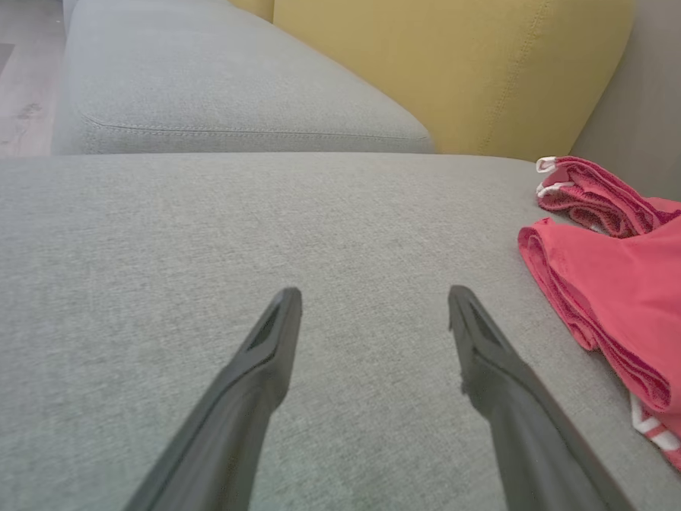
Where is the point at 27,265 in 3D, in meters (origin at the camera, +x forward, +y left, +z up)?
(0.172, 0.139, -0.004)

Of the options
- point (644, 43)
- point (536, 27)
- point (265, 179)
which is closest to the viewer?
point (265, 179)

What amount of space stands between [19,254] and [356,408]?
0.549 ft

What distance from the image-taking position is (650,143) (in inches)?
26.48

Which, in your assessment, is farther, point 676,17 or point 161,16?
point 161,16

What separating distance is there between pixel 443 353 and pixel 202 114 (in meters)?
0.43

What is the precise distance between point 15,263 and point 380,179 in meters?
0.25

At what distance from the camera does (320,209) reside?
25.8 centimetres

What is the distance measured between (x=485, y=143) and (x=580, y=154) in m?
0.28

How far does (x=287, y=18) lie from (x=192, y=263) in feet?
4.40

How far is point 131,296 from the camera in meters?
0.17

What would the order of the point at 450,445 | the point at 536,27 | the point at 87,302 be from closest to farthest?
the point at 450,445 → the point at 87,302 → the point at 536,27

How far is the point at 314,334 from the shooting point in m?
0.17

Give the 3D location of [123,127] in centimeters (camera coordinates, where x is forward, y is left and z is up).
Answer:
(43.6, 24.2, 14.3)

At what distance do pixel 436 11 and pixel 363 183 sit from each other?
22.71 inches

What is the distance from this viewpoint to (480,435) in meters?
0.14

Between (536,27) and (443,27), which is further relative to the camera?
(443,27)

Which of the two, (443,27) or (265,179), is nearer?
(265,179)

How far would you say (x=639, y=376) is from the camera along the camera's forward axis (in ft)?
0.55

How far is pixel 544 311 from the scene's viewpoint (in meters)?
0.21

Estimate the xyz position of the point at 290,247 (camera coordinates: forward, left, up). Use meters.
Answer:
(0.214, 0.028, 0.004)

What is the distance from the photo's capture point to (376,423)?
139 millimetres

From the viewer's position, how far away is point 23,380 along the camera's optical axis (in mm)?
130
